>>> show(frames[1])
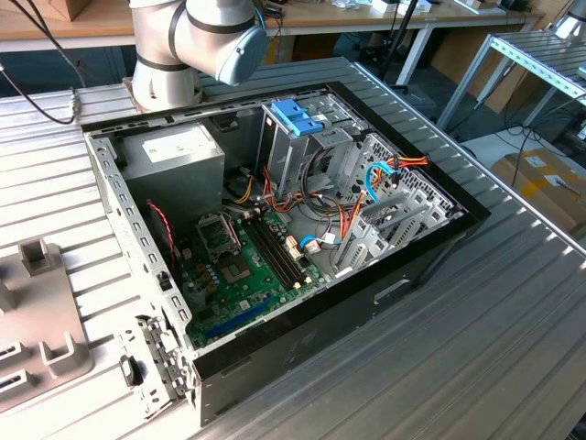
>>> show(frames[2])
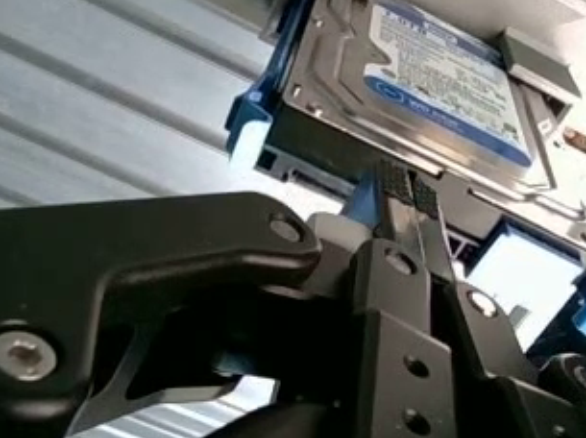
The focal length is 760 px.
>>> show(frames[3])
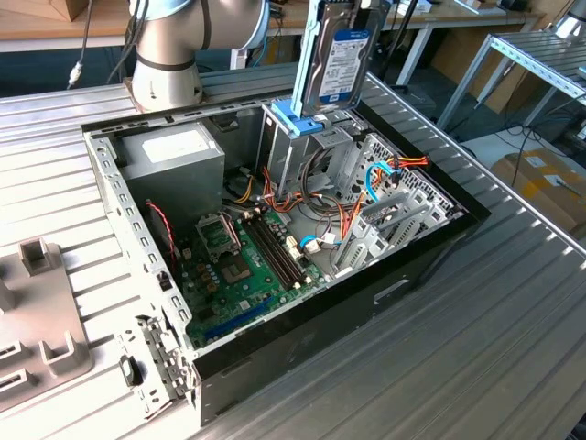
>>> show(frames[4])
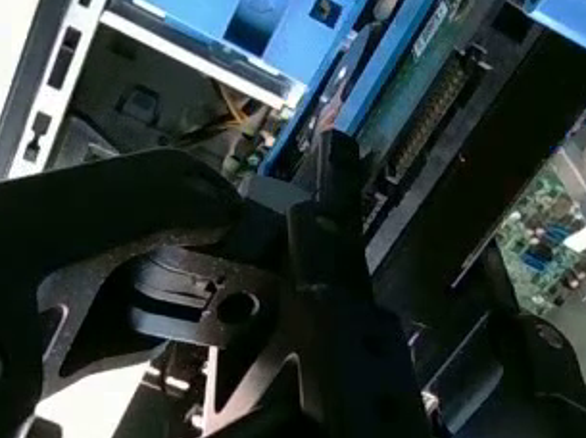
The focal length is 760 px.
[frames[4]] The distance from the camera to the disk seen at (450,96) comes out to 0.134 m.
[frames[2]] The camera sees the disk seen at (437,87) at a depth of 0.249 m.
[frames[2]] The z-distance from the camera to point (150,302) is 0.095 m.
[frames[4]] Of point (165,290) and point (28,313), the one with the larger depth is point (165,290).
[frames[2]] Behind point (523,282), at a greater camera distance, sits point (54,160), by 0.184 m.
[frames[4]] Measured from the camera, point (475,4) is 0.135 m away.
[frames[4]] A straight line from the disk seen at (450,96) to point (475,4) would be 0.017 m long.
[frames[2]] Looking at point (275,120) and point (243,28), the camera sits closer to point (275,120).
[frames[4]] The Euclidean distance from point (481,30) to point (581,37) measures 0.018 m.
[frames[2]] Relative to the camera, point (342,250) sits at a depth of 0.130 m.
